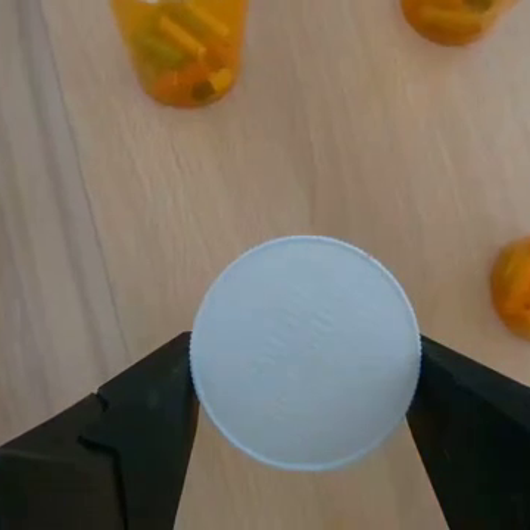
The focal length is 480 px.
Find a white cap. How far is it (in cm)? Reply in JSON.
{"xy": [308, 333], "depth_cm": 9.6}
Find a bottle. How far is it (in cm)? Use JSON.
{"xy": [193, 80], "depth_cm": 16.0}
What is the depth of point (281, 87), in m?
0.176
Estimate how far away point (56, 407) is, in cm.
19.4
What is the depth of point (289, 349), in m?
0.095
